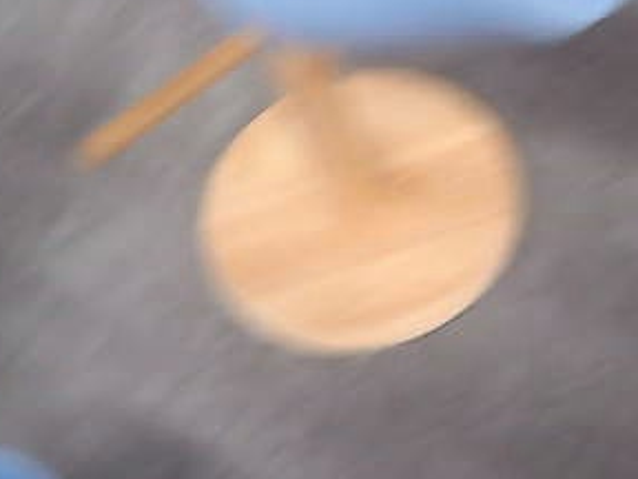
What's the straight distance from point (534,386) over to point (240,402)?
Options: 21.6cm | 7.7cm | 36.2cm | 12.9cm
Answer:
12.9cm
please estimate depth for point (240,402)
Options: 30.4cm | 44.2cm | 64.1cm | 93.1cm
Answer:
44.2cm
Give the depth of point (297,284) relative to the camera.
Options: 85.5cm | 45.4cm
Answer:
45.4cm
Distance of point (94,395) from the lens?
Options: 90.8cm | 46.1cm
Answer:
46.1cm
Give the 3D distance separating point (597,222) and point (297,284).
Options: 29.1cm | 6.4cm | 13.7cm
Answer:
13.7cm
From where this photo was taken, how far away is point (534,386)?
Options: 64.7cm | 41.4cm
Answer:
41.4cm
